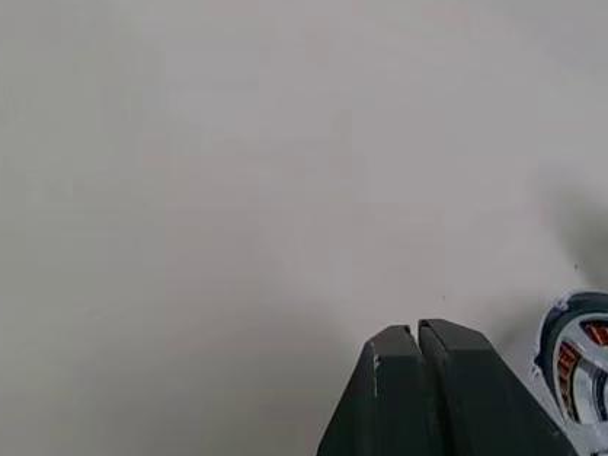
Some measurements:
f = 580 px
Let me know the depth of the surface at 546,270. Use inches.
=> 7.6 inches
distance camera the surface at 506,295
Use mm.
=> 180 millimetres
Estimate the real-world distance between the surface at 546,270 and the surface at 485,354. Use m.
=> 0.133 metres
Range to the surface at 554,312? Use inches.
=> 6.3 inches
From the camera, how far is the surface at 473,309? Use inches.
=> 6.8 inches
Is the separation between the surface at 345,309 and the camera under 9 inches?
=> Yep
